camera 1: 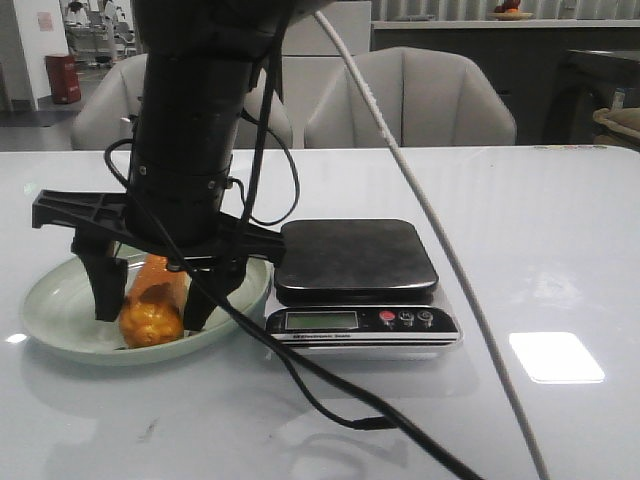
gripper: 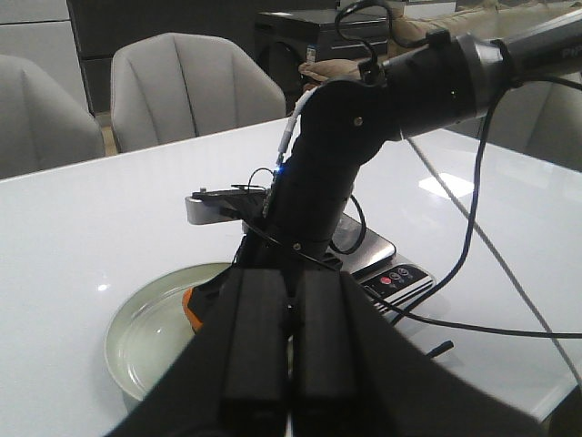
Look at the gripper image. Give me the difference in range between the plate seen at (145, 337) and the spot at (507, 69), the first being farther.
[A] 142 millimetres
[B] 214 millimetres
A
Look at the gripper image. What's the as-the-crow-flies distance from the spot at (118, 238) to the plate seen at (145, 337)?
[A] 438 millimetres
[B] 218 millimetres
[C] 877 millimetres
B
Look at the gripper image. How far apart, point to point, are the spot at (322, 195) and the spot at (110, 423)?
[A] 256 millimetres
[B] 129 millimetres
A
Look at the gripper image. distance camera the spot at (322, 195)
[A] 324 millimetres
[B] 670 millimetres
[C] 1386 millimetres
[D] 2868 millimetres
A
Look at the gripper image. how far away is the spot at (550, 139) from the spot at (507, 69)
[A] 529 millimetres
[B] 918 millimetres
B
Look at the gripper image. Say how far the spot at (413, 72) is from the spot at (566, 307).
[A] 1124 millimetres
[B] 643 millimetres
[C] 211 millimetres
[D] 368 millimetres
D
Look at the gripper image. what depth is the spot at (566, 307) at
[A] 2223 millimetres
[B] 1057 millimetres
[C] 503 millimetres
C
